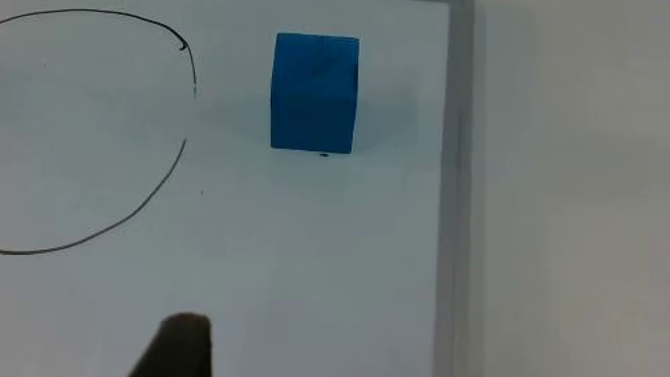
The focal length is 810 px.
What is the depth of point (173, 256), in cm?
43.7
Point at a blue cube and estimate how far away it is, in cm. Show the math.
Position in the image: (315, 71)
Edges: (310, 150), (318, 36)
Size in pixels = sqrt((318 - 310)**2 + (150 - 36)**2) = 114 px
Physical size ~ 6.7 cm
Depth = focal length * physical size / size in pixels = 810 * 6.7 / 114 = 47.6 cm
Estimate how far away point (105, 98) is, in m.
0.518
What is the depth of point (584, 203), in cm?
45.4
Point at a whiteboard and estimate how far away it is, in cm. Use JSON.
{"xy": [315, 256], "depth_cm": 43.3}
